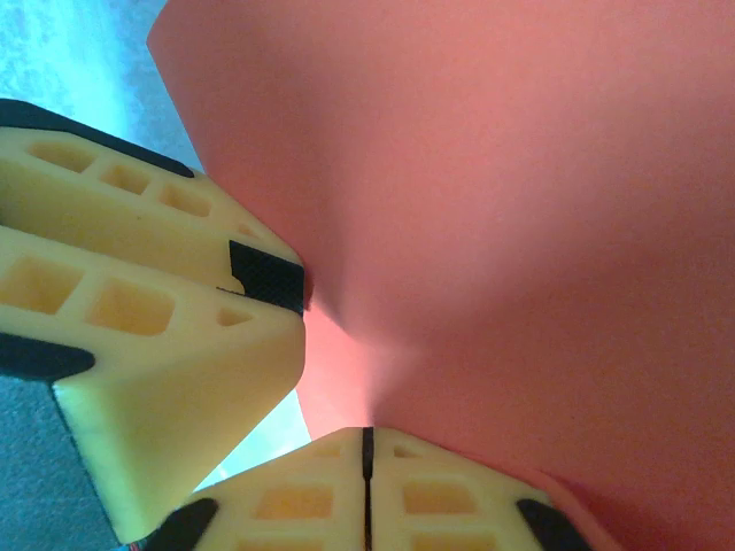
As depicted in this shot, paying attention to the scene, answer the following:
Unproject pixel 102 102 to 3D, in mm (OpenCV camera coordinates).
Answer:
(-96, -64, 162)

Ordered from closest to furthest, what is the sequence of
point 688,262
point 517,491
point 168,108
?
point 688,262 < point 517,491 < point 168,108

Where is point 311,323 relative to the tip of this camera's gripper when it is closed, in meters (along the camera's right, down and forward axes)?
(-0.013, -0.026, 0.007)

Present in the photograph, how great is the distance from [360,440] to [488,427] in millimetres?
24

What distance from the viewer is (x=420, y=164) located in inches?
2.60

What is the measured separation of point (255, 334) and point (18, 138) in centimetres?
5.9

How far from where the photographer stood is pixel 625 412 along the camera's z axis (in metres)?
0.054

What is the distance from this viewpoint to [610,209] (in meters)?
0.049

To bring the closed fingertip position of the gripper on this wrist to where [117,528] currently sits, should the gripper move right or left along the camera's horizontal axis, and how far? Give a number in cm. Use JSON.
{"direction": "left", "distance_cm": 3.6}

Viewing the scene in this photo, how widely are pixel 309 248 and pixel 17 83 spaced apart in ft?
0.921

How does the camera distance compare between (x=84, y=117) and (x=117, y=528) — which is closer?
(x=117, y=528)

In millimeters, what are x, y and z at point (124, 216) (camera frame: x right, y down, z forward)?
(-44, -12, 82)

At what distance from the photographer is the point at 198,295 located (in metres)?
0.070

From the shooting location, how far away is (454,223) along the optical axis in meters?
0.064

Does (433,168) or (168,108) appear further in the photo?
(168,108)

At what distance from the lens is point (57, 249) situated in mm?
64

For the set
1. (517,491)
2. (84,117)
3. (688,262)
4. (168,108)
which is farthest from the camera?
(84,117)

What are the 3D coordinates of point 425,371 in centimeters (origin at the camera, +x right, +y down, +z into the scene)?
(1.0, 1.6, 7.7)

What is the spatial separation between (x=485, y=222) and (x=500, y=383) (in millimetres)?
24

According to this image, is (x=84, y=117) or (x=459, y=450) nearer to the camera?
(x=459, y=450)

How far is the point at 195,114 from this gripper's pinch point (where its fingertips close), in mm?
89

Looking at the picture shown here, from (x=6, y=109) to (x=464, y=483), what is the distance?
0.361 feet

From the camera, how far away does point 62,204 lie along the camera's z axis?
0.079 m

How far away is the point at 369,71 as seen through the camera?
6.8 centimetres

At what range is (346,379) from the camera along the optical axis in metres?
0.097

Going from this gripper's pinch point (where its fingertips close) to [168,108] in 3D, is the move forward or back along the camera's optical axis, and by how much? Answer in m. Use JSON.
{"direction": "forward", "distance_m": 0.030}
